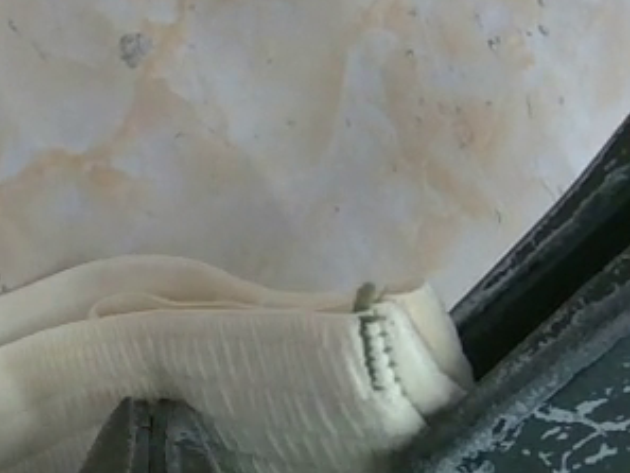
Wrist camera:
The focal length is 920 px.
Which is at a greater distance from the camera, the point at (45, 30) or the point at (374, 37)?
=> the point at (374, 37)
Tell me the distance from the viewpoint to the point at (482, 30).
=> 9.3 inches
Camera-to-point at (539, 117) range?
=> 9.7 inches
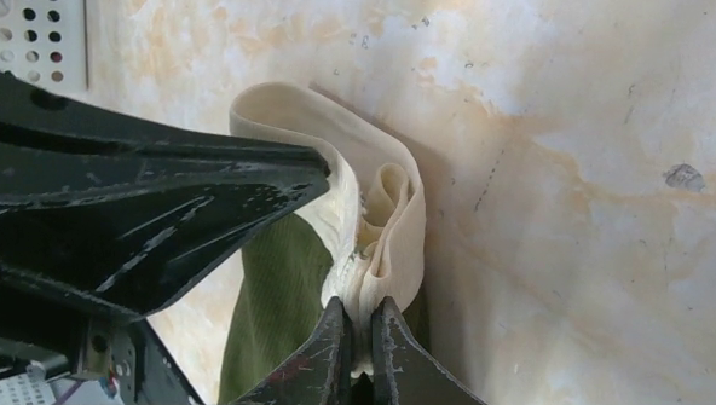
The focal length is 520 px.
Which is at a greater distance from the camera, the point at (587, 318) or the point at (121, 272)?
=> the point at (121, 272)
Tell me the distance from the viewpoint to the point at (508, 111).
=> 5.9 inches
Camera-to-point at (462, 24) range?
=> 6.2 inches
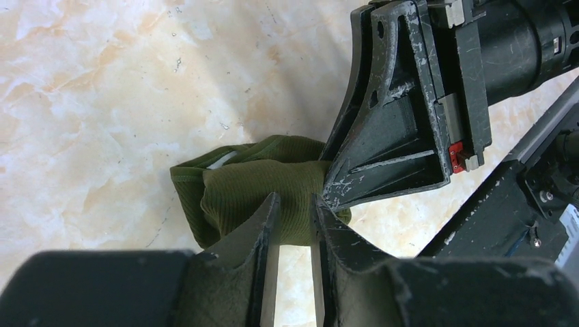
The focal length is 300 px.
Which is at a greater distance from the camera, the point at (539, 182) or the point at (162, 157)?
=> the point at (539, 182)
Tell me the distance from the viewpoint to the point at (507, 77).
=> 5.8 inches
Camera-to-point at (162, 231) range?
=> 7.1 inches
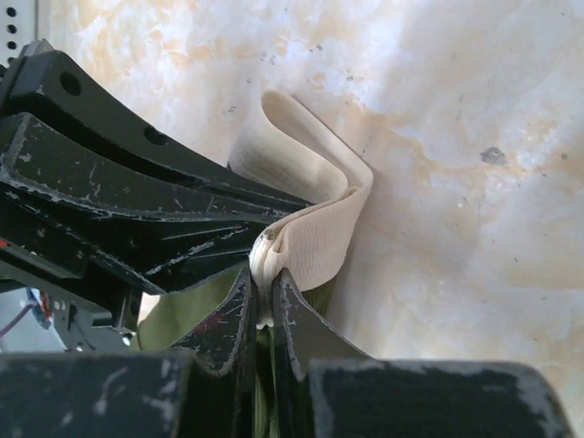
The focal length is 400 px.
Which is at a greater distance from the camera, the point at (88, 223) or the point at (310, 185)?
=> the point at (310, 185)
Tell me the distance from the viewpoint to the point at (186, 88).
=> 9.6 inches
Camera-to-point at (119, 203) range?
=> 5.0 inches
